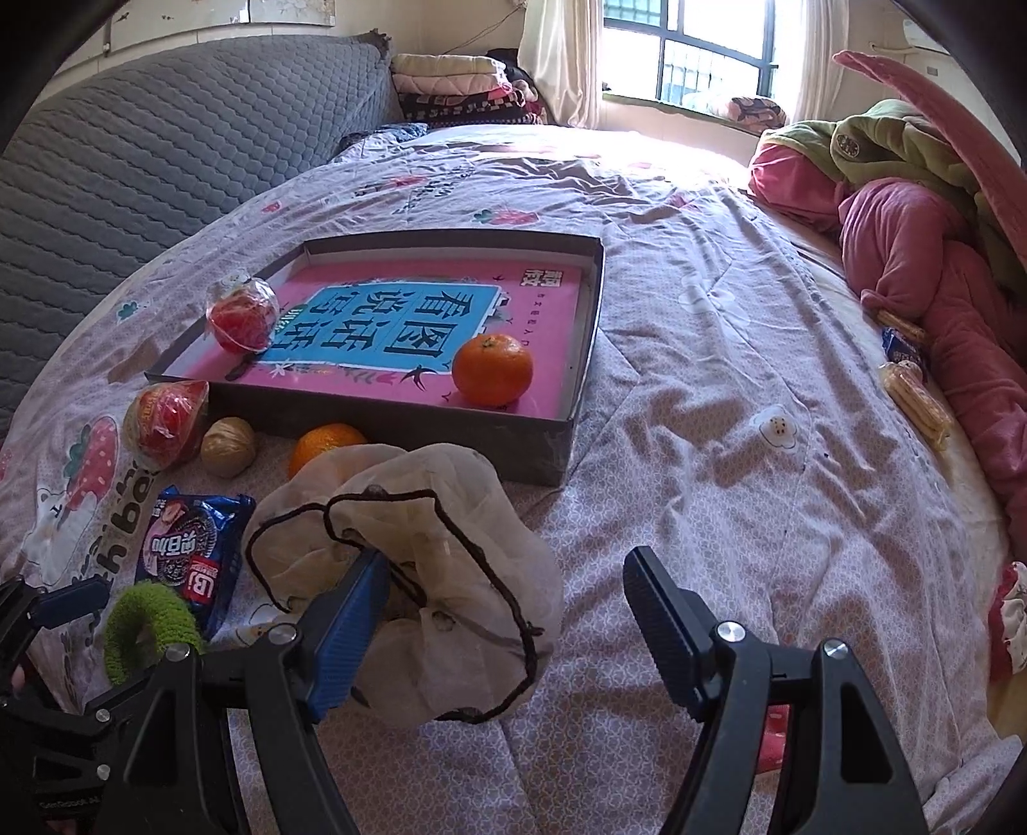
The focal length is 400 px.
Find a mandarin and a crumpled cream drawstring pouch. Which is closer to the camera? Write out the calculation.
Mandarin: pixel (492, 369), depth ≈ 17.3 cm
Crumpled cream drawstring pouch: pixel (411, 578), depth ≈ 10.6 cm
Comparison: 10.6 < 17.3
Answer: crumpled cream drawstring pouch
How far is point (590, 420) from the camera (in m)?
0.191
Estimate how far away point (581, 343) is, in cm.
22.1
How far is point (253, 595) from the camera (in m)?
0.136
